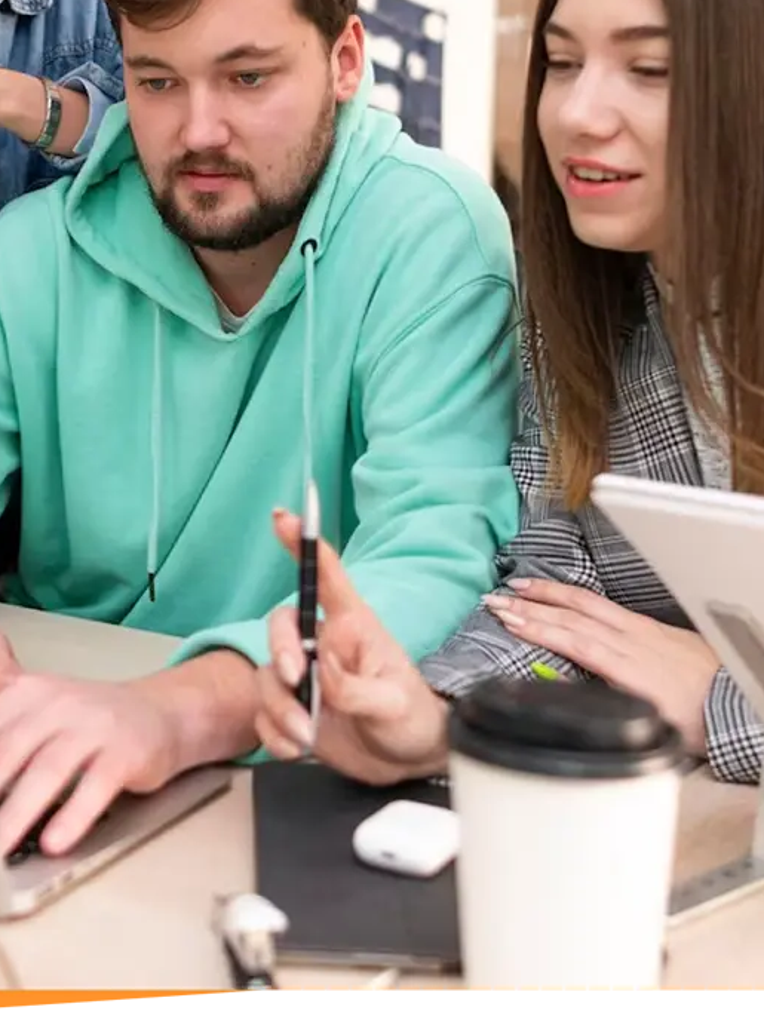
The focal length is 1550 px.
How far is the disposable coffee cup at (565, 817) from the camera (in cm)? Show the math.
Edges: (565, 678), (565, 993)
True span ≈ 13.2 cm
Apparent span = 993 − 678 = 315 px
Distance from the camera = focal length × true span ÷ apparent span = 1550 × 13.2 ÷ 315 = 65.0 cm
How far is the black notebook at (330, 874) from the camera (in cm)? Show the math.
Edges: (318, 764), (318, 966)
True span ≈ 10.5 cm
Apparent span = 966 − 764 = 202 px
Distance from the camera = focal length × true span ÷ apparent span = 1550 × 10.5 ÷ 202 = 80.6 cm
